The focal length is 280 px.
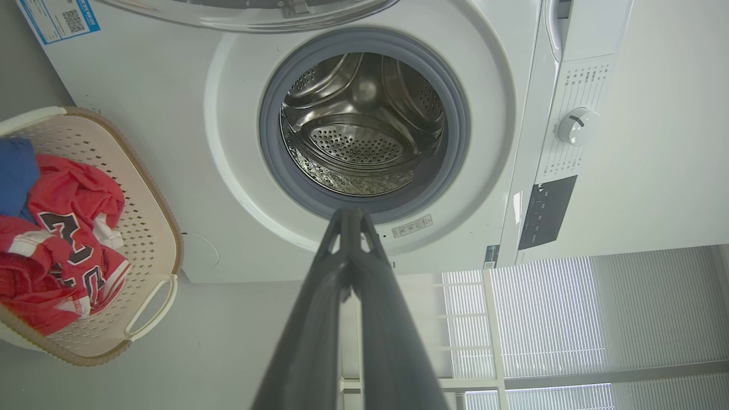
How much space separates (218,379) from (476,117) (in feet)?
3.012

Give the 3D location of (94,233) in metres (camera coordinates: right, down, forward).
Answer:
(-0.438, 0.063, 0.441)

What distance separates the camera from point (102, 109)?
0.442 meters

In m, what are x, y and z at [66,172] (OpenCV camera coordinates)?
(-0.414, -0.032, 0.373)

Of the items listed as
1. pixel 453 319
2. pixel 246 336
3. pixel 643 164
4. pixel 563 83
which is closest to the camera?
pixel 563 83

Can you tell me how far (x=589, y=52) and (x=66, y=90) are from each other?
0.804 meters

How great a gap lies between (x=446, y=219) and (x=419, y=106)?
223 mm

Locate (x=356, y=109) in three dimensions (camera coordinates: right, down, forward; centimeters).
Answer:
(-1.0, -14.4, 46.8)

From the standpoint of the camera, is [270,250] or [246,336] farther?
[246,336]

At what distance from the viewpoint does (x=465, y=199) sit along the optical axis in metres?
0.510

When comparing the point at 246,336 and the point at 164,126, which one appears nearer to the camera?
the point at 164,126

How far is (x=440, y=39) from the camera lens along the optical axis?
38.1 centimetres

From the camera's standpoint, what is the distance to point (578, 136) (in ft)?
1.359

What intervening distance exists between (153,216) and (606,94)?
2.431ft

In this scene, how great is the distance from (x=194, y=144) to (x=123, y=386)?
0.478 meters

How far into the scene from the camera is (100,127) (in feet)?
1.224

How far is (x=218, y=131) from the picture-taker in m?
0.466

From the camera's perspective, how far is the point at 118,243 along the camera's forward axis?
0.474 meters

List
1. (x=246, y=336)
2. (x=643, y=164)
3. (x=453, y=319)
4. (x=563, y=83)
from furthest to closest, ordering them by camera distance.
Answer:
(x=453, y=319)
(x=246, y=336)
(x=643, y=164)
(x=563, y=83)

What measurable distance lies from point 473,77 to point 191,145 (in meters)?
0.460

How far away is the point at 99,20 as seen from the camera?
37.1cm

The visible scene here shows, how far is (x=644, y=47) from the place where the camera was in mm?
359

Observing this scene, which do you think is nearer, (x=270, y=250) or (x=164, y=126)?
(x=164, y=126)
